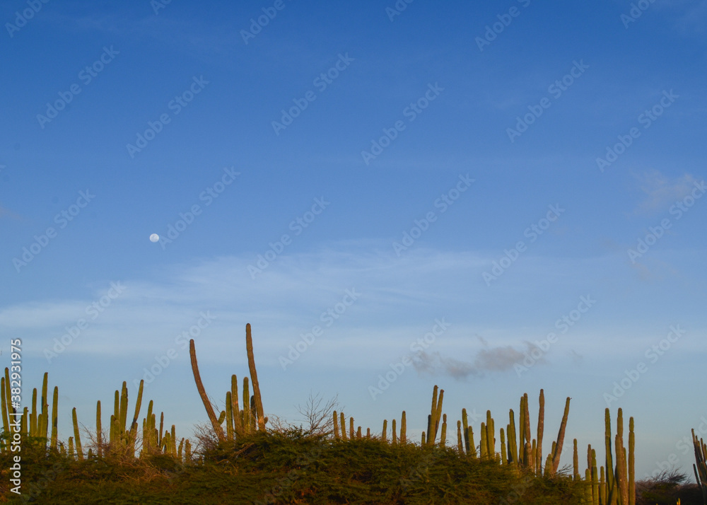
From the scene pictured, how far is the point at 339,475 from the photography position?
630 inches

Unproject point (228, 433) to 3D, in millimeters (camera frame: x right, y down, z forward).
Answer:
(-3150, 4560, 17984)

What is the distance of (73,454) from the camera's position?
20234mm

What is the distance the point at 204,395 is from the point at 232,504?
16.1ft

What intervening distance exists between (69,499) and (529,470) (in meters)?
11.7

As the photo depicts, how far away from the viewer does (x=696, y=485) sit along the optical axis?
31.4 meters

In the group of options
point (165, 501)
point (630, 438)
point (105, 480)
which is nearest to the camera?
point (165, 501)

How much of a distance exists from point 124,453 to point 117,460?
0.67m

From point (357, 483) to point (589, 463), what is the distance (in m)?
9.25

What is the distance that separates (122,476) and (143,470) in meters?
0.52

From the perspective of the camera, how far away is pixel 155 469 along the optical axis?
1811cm

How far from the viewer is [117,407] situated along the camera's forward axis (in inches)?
842

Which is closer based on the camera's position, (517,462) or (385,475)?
(385,475)

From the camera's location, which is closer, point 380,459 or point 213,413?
point 380,459

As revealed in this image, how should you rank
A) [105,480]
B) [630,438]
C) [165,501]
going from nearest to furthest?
[165,501] → [105,480] → [630,438]

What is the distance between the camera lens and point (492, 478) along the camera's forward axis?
1681cm

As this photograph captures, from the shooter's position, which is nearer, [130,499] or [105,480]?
[130,499]

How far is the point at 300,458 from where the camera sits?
16219 mm

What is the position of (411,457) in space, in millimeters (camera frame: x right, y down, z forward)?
(1333, 4736, 16484)

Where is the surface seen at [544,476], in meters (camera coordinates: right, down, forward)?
(5.12, 6.01, 19.14)

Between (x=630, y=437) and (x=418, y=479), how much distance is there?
31.4 feet

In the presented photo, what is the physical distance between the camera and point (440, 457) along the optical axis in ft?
55.8

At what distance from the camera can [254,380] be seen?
1884cm
